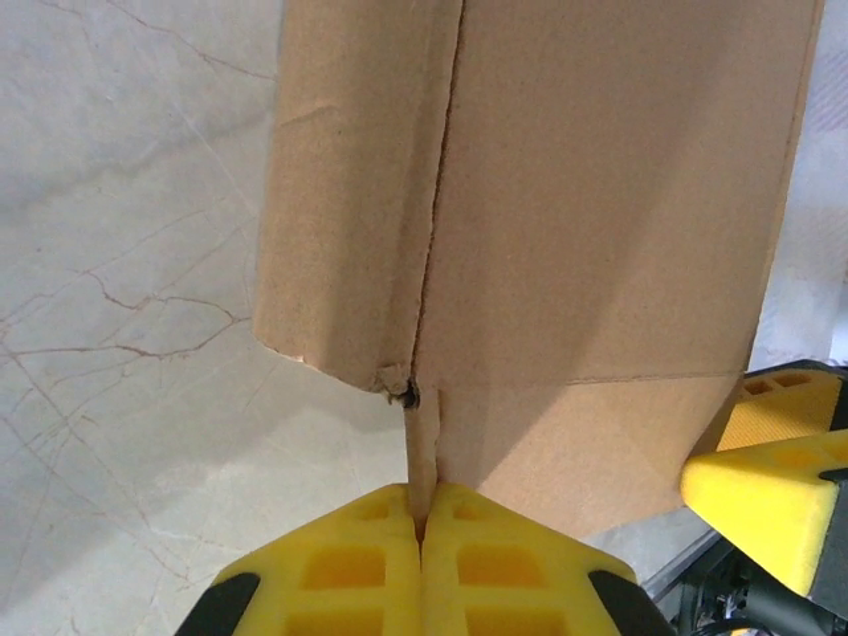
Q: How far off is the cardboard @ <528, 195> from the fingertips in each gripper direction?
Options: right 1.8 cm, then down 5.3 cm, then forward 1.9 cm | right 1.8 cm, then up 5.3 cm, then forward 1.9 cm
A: right 1.8 cm, then up 5.3 cm, then forward 1.9 cm
